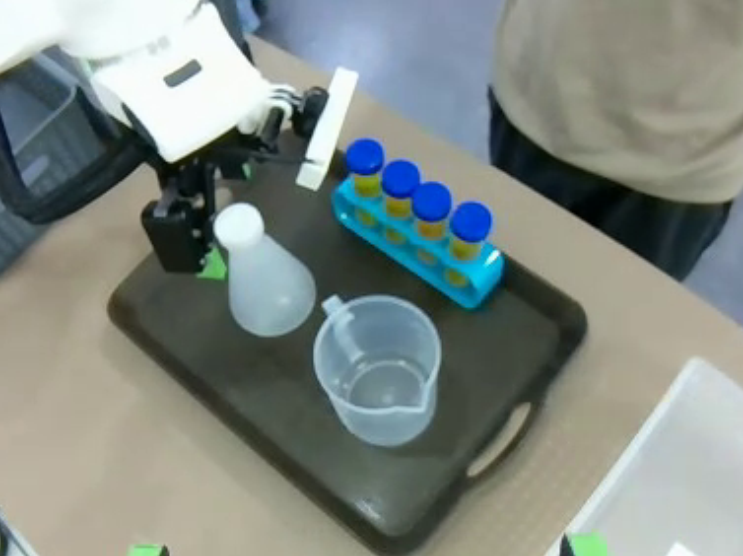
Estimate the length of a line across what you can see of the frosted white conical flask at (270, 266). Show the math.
Actual span ≈ 6.4 cm
Edge pixels: (230, 275), (299, 261)
Apparent span = √((299 − 230)² + (275 − 261)²) = 70 px
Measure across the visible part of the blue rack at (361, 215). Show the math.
Actual span ≈ 17.6 cm
Edge pixels: (340, 185), (493, 287)
Apparent span = √((493 − 340)² + (287 − 185)²) = 184 px
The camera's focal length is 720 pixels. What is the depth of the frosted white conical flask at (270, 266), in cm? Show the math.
Distance from the camera = focal length × actual span / apparent span = 720 × 6.4 / 70 = 65.8 cm
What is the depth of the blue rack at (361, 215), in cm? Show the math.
Distance from the camera = focal length × actual span / apparent span = 720 × 17.6 / 184 = 68.9 cm
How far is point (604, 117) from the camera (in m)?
0.68
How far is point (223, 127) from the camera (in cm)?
35.9
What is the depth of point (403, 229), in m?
0.64
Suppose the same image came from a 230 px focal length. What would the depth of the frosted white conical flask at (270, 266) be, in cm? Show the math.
Distance from the camera = focal length × actual span / apparent span = 230 × 6.4 / 70 = 21.0 cm
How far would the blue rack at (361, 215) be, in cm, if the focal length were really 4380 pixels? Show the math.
Distance from the camera = focal length × actual span / apparent span = 4380 × 17.6 / 184 = 419.0 cm
